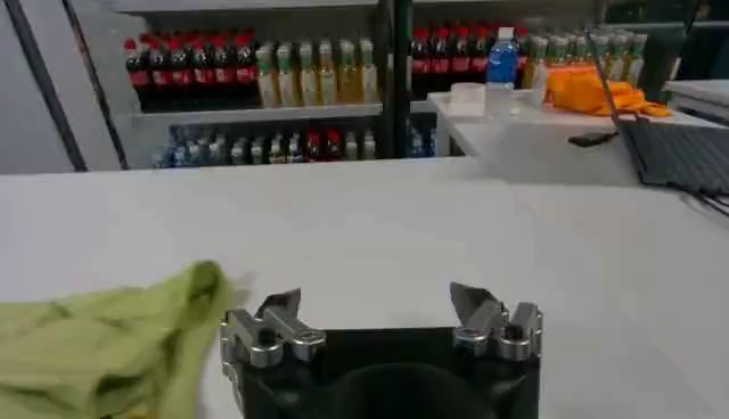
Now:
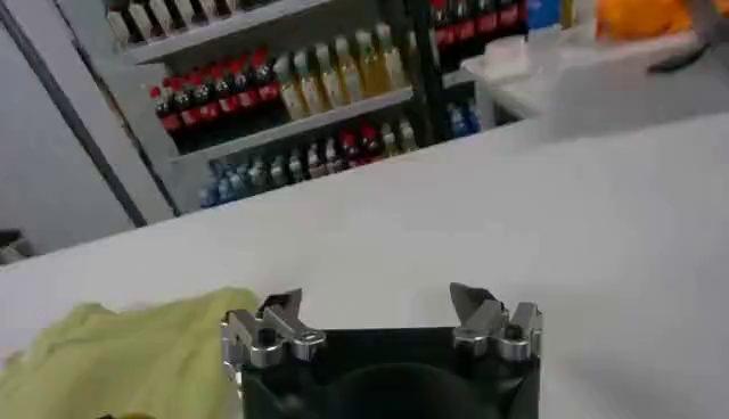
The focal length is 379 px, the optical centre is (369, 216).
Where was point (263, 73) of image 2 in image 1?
[245, 55]
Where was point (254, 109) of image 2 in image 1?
[228, 87]
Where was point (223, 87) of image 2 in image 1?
[202, 58]
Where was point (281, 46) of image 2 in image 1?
[267, 34]
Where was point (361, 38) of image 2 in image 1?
[345, 47]
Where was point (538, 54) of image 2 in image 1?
[492, 104]
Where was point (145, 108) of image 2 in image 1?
[112, 54]
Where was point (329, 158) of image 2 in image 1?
[291, 152]
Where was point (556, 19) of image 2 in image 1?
[510, 79]
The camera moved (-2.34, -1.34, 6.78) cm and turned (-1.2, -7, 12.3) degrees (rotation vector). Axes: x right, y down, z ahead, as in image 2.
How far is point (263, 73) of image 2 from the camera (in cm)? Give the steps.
Same point in image 1: (245, 55)
Lens distortion: small
With the camera's turn undone = (245, 55) rotated by (1.2, 7, -12.3) degrees = (262, 76)
Parallax in y = 76 - 73 = 3 px, too small to triangulate
Depth ≈ 124.5 cm
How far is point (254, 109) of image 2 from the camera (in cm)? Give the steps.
Same point in image 1: (228, 87)
Lens distortion: small
With the camera's turn undone = (228, 87) rotated by (1.2, 7, -12.3) degrees = (254, 111)
Parallax in y = 111 - 109 = 2 px, too small to triangulate
Depth ≈ 130.1 cm
